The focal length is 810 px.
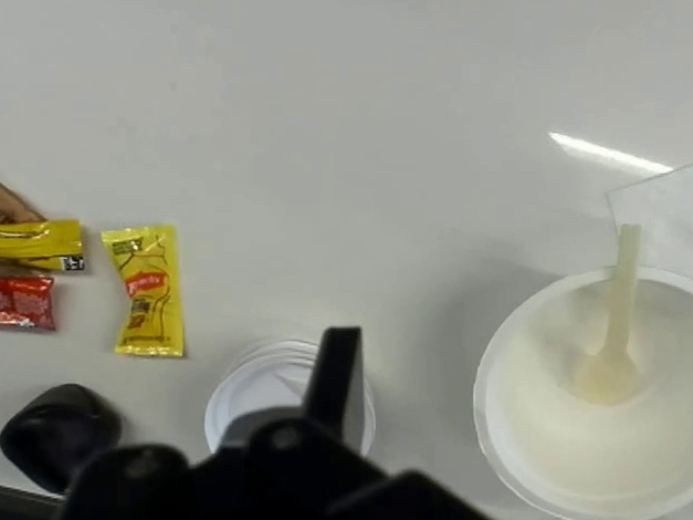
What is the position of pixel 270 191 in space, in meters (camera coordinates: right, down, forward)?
(-0.041, -0.038, 0.455)

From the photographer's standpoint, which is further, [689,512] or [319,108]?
[689,512]

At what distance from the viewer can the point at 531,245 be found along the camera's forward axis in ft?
1.482

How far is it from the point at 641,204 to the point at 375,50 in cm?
16.9

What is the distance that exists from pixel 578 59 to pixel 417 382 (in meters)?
0.208

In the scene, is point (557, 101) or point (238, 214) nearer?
point (557, 101)

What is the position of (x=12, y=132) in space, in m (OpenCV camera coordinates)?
(-0.178, -0.069, 0.456)

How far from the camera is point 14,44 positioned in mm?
441

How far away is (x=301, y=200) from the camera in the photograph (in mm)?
455

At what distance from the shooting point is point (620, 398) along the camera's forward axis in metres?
0.476

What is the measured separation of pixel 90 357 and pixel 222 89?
18.0 centimetres

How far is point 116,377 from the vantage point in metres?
0.499

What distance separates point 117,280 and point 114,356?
48 millimetres

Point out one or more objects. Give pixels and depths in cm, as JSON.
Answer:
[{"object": "pale spoon", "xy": [618, 321], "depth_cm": 45.9}, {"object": "white bowl", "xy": [560, 444], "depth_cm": 47.4}]

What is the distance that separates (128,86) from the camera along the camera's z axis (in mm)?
443

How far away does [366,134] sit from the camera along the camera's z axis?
44.1 centimetres

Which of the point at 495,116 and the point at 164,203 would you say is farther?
the point at 164,203

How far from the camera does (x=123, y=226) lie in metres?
0.468
